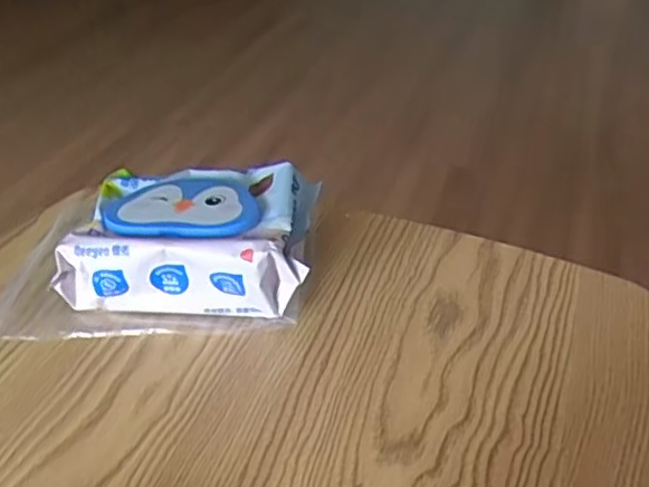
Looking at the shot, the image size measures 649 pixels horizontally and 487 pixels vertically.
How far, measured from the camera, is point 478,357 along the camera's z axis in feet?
1.465

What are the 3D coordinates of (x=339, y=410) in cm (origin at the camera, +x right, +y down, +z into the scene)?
(0.9, 10.2, 41.5)

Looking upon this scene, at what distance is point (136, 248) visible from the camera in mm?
448

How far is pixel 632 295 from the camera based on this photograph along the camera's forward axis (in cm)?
49.1

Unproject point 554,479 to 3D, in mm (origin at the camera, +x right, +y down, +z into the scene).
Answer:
(127, 130, 374)

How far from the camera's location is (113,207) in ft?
1.595

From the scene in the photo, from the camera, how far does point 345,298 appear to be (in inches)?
19.49

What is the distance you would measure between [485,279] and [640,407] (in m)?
0.139

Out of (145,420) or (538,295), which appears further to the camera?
(538,295)

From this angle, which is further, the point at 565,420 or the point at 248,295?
the point at 248,295

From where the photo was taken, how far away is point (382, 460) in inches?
15.17

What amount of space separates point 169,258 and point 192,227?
0.026m

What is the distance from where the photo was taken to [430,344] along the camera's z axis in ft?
1.500

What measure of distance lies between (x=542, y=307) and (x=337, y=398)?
0.550 ft

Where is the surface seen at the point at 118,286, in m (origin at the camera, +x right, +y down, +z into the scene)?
(-0.140, 0.029, 0.463)

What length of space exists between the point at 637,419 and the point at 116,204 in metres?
0.373

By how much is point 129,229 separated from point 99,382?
104mm

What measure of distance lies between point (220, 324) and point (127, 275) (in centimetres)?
7.1

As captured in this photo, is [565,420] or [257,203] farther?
[257,203]

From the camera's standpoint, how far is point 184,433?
405 mm

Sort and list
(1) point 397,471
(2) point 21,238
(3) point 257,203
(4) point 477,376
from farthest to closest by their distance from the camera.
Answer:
1. (2) point 21,238
2. (3) point 257,203
3. (4) point 477,376
4. (1) point 397,471

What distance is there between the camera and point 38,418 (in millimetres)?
418

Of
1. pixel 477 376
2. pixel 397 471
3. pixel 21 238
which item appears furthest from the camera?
pixel 21 238
